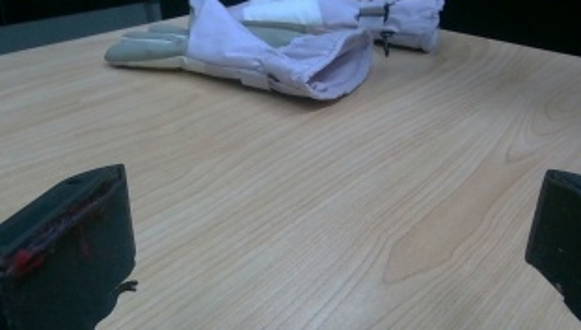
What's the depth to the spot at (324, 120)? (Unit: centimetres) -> 29.2 cm.
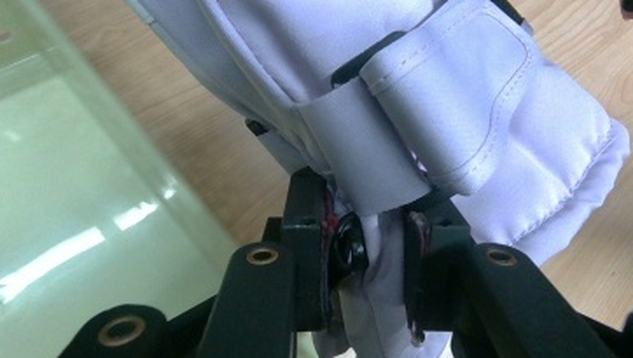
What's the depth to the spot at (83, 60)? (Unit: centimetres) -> 26.1 cm.
